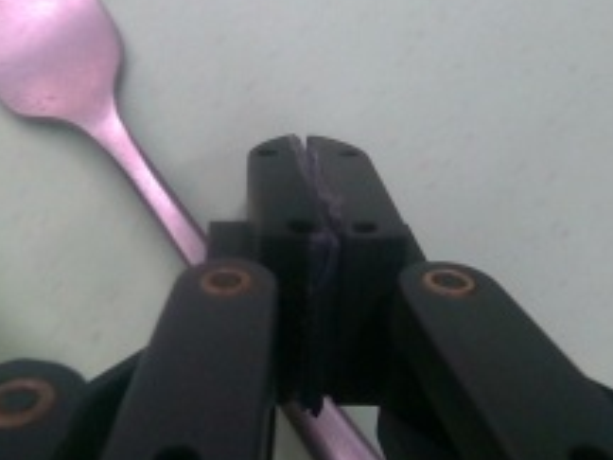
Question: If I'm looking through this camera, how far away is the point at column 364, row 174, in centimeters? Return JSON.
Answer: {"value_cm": 9.7}

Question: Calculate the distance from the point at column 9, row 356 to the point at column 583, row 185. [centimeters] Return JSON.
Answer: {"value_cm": 11.1}

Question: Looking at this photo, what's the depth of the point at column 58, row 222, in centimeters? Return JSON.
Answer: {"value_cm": 10.4}

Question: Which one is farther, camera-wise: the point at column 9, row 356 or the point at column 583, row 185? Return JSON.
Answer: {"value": "point at column 583, row 185"}

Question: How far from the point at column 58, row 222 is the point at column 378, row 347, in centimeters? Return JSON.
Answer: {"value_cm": 5.8}

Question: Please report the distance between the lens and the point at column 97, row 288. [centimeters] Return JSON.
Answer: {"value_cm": 10.4}

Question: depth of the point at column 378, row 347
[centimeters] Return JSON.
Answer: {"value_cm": 8.7}

